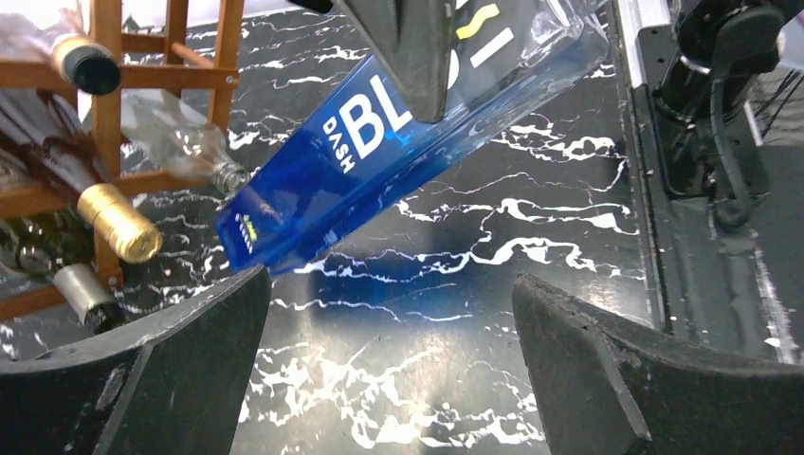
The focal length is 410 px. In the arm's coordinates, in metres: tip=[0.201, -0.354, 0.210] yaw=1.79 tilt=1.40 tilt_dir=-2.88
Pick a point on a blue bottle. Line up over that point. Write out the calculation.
Blue bottle: pixel (361, 155)
Spot straight below the gripper: (446, 375)
Offset right in the picture ≈ -0.019 m
Offset up in the picture ≈ 0.078 m
Picture right, in the arm's axes = (cos(yaw), sin(yaw)) = (cos(1.79), sin(1.79)) = (-0.217, 0.976)
Picture up, in the arm's axes = (-sin(yaw), cos(yaw)) = (-0.976, -0.217)
Move = offset right × picture right + offset up × picture up = -0.019 × (-0.217, 0.976) + 0.078 × (-0.976, -0.217) = (-0.072, -0.035) m
Target = tip + move = (0.201, -0.354) + (-0.072, -0.035) = (0.129, -0.389) m
Distance to move = √((-0.072)² + (-0.035)²) = 0.080 m
Lined up before the move (within 0.02 m)? 0.080 ≥ 0.02, so no
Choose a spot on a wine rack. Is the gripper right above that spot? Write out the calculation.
Wine rack: pixel (188, 70)
Spot straight below the gripper: (446, 375)
Offset right in the picture ≈ -0.209 m
Offset up in the picture ≈ 0.254 m
Picture right, in the arm's axes = (cos(yaw), sin(yaw)) = (cos(1.79), sin(1.79)) = (-0.217, 0.976)
Picture up, in the arm's axes = (-sin(yaw), cos(yaw)) = (-0.976, -0.217)
Move = offset right × picture right + offset up × picture up = -0.209 × (-0.217, 0.976) + 0.254 × (-0.976, -0.217) = (-0.203, -0.259) m
Target = tip + move = (0.201, -0.354) + (-0.203, -0.259) = (-0.002, -0.613) m
Distance to move = √((-0.203)² + (-0.259)²) = 0.329 m
Lined up (within 0.02 m)? 0.329 ≥ 0.02, so no
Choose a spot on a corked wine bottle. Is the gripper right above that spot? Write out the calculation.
Corked wine bottle: pixel (45, 139)
Spot straight below the gripper: (446, 375)
Offset right in the picture ≈ -0.290 m
Offset up in the picture ≈ 0.162 m
Picture right, in the arm's axes = (cos(yaw), sin(yaw)) = (cos(1.79), sin(1.79)) = (-0.217, 0.976)
Picture up, in the arm's axes = (-sin(yaw), cos(yaw)) = (-0.976, -0.217)
Move = offset right × picture right + offset up × picture up = -0.290 × (-0.217, 0.976) + 0.162 × (-0.976, -0.217) = (-0.095, -0.318) m
Target = tip + move = (0.201, -0.354) + (-0.095, -0.318) = (0.106, -0.672) m
Distance to move = √((-0.095)² + (-0.318)²) = 0.332 m
Lined up (within 0.02 m)? 0.332 ≥ 0.02, so no
